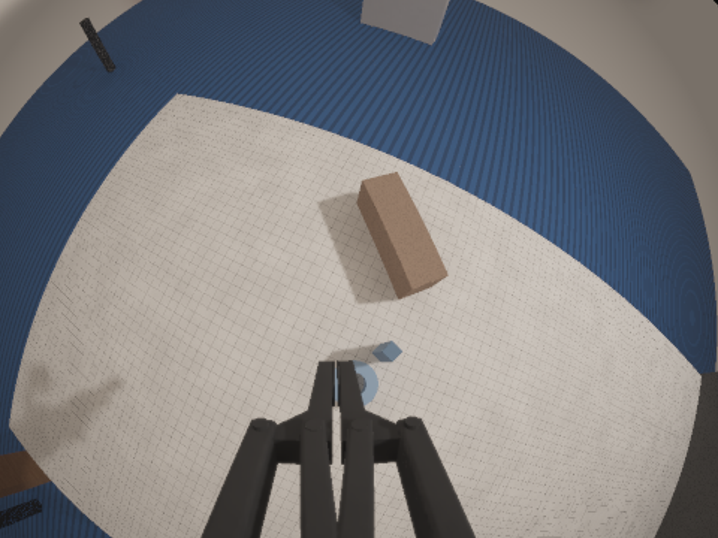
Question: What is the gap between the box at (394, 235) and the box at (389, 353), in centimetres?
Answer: 7

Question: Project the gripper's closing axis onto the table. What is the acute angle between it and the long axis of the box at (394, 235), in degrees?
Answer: 70

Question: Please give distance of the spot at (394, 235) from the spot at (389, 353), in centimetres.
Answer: 15

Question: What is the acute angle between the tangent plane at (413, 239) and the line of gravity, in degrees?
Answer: 90

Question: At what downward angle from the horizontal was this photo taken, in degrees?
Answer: 71

